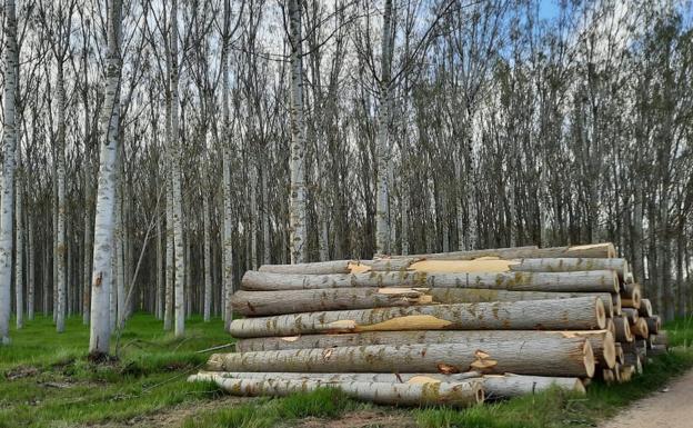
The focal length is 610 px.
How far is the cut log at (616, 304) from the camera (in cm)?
754.5
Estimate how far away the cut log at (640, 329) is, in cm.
867.6
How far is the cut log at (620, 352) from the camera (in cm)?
744.1
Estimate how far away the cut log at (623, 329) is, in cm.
757.4
